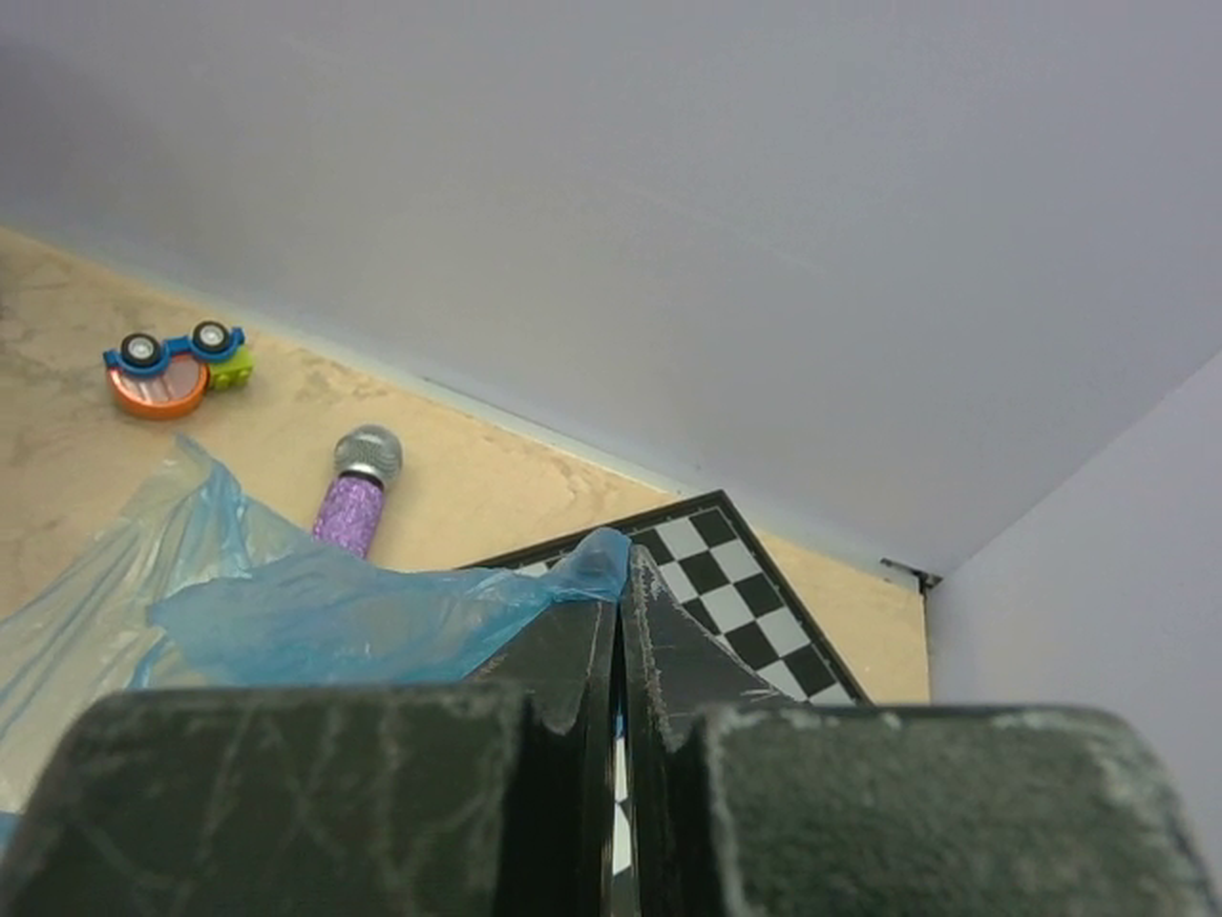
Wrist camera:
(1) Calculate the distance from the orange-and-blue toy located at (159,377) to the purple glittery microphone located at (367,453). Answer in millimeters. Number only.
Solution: 160
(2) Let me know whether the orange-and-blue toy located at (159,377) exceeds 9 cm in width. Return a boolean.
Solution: False
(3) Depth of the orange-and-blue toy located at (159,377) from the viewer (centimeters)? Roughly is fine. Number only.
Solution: 55
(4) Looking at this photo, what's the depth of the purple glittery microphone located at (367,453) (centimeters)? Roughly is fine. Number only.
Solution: 56
